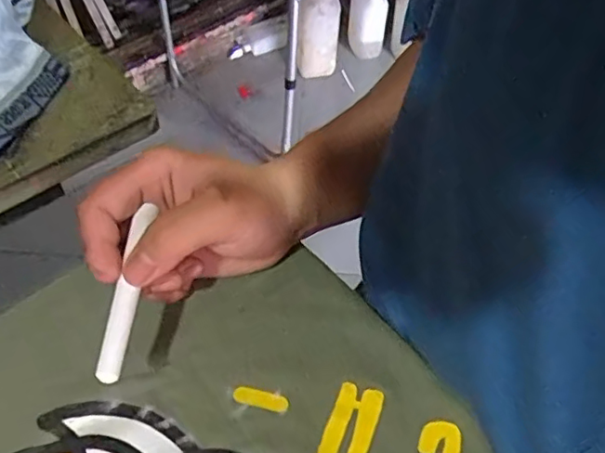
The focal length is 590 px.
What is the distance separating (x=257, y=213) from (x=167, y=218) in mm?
41

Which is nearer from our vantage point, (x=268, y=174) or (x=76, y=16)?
(x=268, y=174)

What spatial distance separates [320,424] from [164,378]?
77mm

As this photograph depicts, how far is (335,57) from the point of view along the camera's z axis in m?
1.990

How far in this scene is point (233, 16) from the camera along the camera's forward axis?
83.09 inches

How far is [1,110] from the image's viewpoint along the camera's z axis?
14.82 inches

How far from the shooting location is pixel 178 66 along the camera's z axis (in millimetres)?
2012

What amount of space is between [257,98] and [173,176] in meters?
1.686

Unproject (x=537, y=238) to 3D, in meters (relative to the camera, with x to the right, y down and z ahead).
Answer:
(0.080, 0.004, 0.201)

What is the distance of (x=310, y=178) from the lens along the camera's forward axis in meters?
0.314

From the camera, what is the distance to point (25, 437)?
1.013ft

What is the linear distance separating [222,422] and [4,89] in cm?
27.4

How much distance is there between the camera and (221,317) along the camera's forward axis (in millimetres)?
300

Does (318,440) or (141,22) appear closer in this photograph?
(318,440)

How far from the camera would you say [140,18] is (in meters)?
2.049

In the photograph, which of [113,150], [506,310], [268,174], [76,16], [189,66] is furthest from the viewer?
[189,66]

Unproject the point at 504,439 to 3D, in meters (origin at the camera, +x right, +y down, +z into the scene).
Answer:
(0.084, 0.088, 0.246)

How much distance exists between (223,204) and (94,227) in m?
0.058

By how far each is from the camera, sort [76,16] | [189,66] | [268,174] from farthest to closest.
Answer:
[189,66]
[76,16]
[268,174]

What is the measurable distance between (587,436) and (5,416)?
273mm

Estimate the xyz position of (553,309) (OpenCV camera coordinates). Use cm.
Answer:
(8.3, 2.8, 19.7)

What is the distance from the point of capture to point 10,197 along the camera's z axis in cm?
36.5

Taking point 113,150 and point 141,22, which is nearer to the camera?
point 113,150
